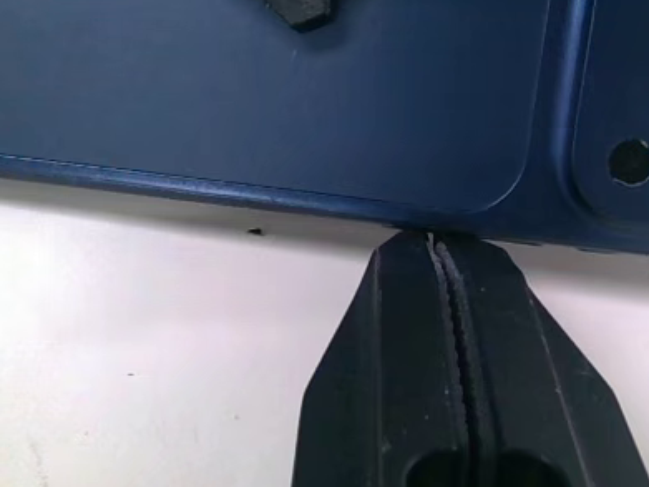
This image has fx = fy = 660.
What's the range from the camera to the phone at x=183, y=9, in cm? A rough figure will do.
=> 9 cm
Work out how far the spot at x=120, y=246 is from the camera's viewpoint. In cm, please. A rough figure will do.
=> 11 cm
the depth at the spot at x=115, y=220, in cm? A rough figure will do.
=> 10 cm
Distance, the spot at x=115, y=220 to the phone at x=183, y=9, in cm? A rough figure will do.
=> 3 cm
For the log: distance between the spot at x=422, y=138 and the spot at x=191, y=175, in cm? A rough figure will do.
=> 3 cm
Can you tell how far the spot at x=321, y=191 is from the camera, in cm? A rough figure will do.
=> 9 cm
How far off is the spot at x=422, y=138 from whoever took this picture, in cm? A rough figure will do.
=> 9 cm
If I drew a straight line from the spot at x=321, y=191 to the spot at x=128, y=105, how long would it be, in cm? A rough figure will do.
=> 3 cm
